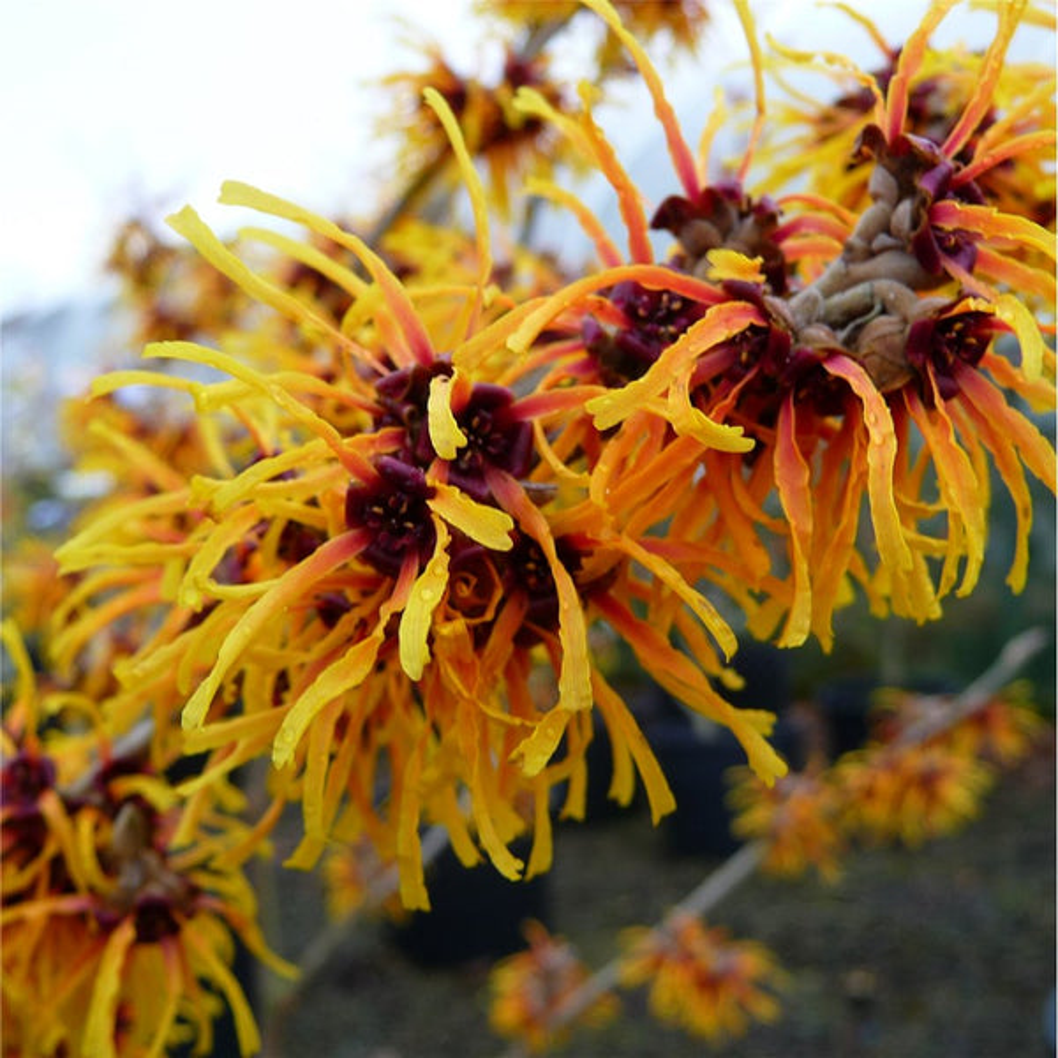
Prompt: the depth at the blurred flower at pixel (702, 977)?
A. 369 mm
B. 531 mm
C. 257 mm
Response: B. 531 mm

Prompt: Is the spot at pixel (799, 341) nearer to the point the photo was taken from than the spot at pixel (942, 799)?
A. No
B. Yes
Response: B. Yes

Prompt: In the actual world, the blurred flower at pixel (702, 977) is how far from the stem at pixel (757, 850)?
A. 11 mm
B. 48 mm
C. 23 mm
D. 102 mm
Response: B. 48 mm

